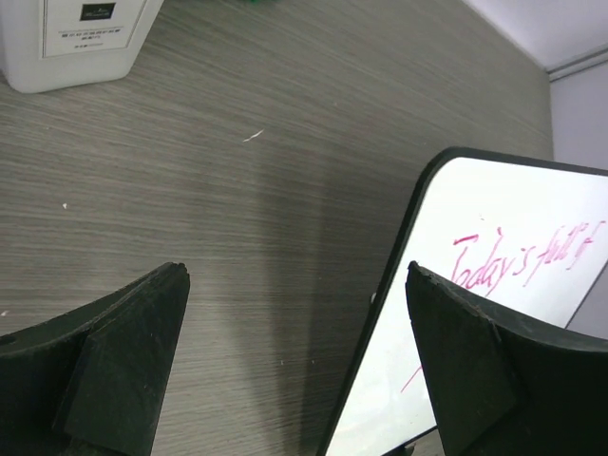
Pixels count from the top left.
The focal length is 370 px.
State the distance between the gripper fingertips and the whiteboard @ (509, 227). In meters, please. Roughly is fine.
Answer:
That's about 0.19 metres.
